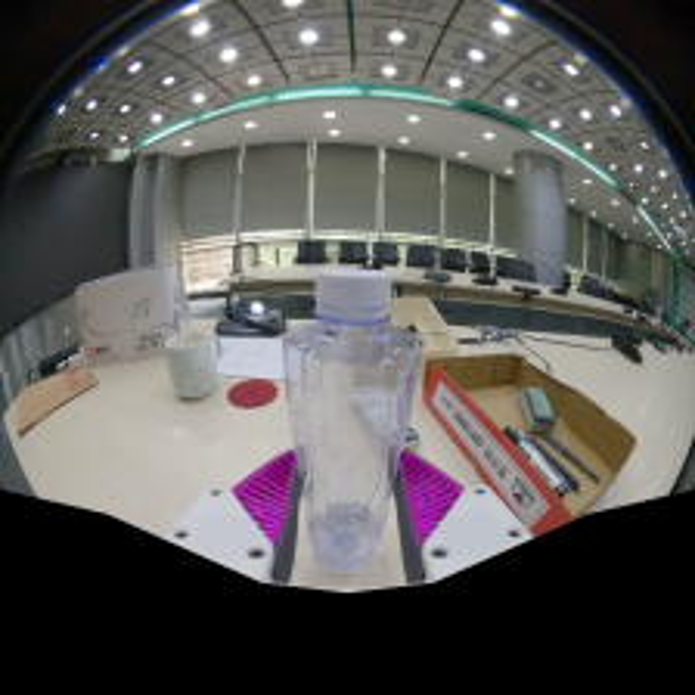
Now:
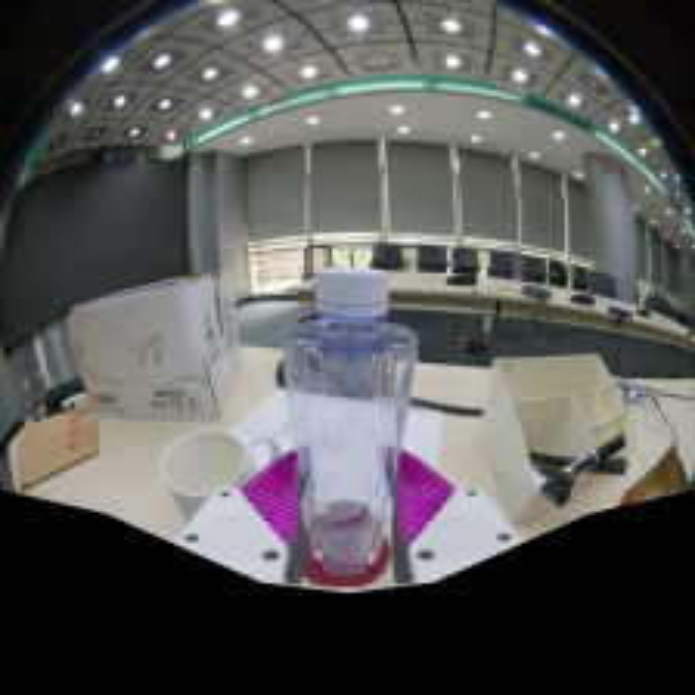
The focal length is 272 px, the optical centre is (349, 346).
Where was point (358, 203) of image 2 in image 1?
[285, 202]
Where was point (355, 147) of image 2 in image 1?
[286, 149]
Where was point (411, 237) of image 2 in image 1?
[334, 233]
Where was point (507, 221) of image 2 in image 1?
[430, 216]
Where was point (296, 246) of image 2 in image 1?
[225, 245]
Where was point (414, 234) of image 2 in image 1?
[337, 230]
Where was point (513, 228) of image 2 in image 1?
[435, 222]
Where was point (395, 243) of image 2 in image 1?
[319, 239]
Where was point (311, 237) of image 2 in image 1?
[240, 235]
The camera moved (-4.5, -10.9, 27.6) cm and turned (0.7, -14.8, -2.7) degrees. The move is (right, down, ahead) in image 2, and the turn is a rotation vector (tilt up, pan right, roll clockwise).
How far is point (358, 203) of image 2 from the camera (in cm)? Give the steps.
Same point in image 1: (285, 202)
Lens distortion: too large to triangulate
Depth ≈ 440.6 cm
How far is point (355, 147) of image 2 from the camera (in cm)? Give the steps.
Same point in image 1: (286, 149)
Lens distortion: too large to triangulate
Depth ≈ 402.2 cm
